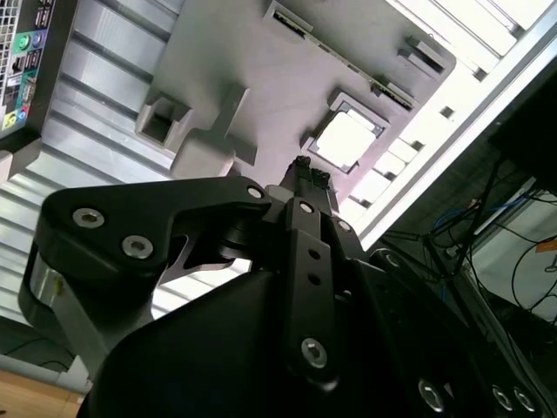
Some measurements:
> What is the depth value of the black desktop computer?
26.2 cm
